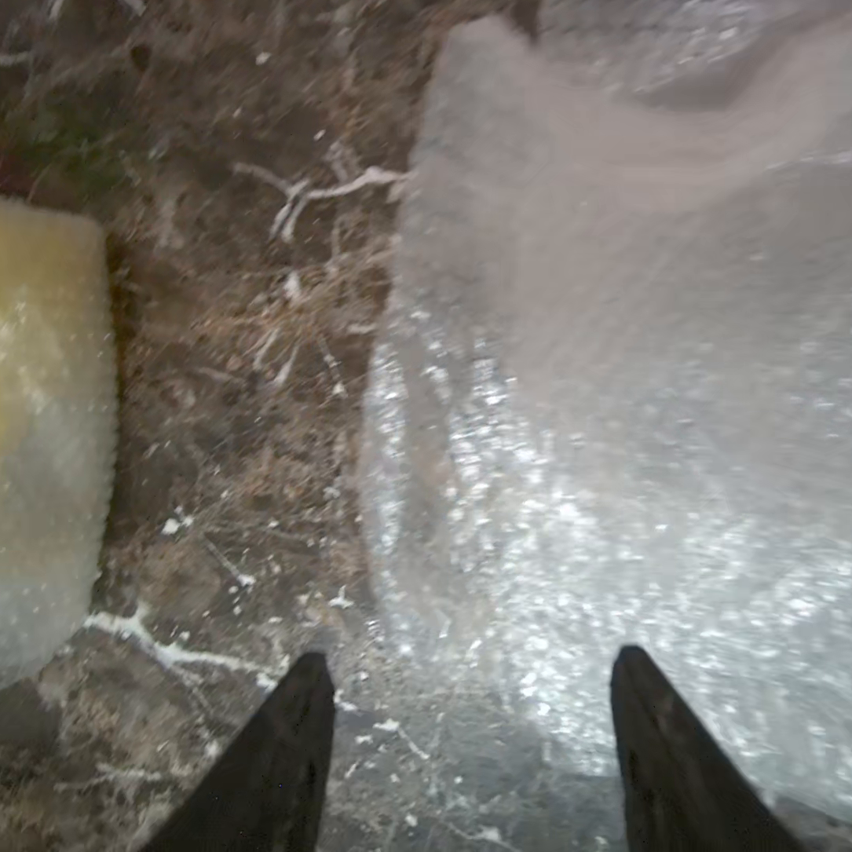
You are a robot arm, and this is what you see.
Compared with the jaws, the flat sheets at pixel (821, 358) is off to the right.
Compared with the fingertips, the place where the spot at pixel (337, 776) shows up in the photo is lower.
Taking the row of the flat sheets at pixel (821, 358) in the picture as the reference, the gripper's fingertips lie below it.
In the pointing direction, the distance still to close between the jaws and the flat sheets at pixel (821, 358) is 13.4 centimetres.
